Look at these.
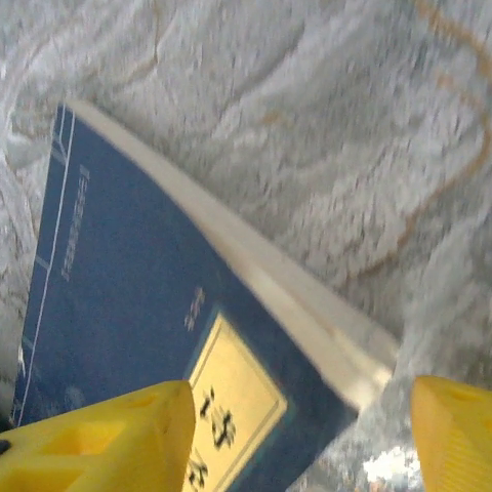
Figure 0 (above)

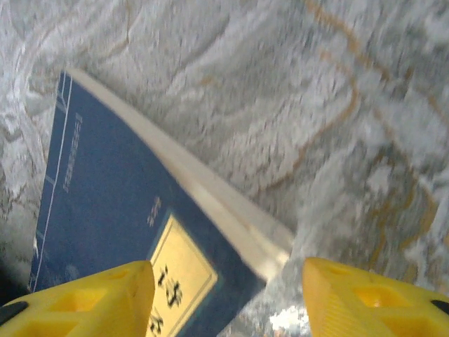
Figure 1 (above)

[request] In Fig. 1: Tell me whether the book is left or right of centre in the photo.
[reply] Left
